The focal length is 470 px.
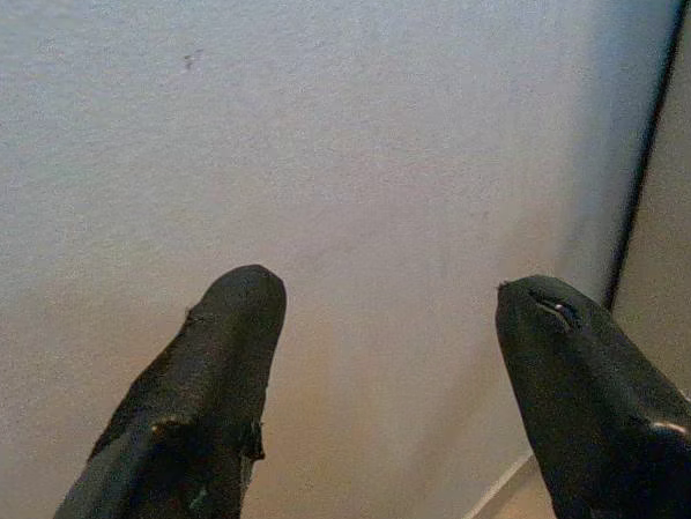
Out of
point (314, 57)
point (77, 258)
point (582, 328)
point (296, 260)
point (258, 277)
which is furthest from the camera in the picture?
point (296, 260)

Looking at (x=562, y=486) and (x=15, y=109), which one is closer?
(x=562, y=486)

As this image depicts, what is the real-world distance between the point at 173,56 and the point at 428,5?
0.528ft

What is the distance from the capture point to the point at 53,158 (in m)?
0.19

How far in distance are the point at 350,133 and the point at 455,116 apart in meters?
0.10

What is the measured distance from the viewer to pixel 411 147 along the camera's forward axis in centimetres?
32.6

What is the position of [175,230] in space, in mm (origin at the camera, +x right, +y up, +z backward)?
(-83, 14, -231)

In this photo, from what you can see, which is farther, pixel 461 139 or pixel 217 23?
pixel 461 139

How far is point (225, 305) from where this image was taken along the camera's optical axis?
83 millimetres

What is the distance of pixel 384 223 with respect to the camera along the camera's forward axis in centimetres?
34.1

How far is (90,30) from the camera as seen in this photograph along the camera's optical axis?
0.590ft

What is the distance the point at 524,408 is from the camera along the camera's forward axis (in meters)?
0.09

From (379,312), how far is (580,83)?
0.29 metres

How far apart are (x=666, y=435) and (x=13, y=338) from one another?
230mm

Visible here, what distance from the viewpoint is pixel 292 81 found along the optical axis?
0.805ft

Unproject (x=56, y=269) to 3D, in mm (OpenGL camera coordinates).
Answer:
(-123, -4, -202)

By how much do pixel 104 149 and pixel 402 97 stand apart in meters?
0.18

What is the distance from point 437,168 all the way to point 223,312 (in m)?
0.30

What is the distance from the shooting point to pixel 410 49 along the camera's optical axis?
0.945ft

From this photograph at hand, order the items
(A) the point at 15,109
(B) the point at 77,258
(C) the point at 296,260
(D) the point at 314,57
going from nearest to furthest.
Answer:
(A) the point at 15,109 → (B) the point at 77,258 → (D) the point at 314,57 → (C) the point at 296,260

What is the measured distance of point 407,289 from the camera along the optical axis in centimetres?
39.1

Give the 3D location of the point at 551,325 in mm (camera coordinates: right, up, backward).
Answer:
(34, -11, -77)

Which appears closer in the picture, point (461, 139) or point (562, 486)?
point (562, 486)
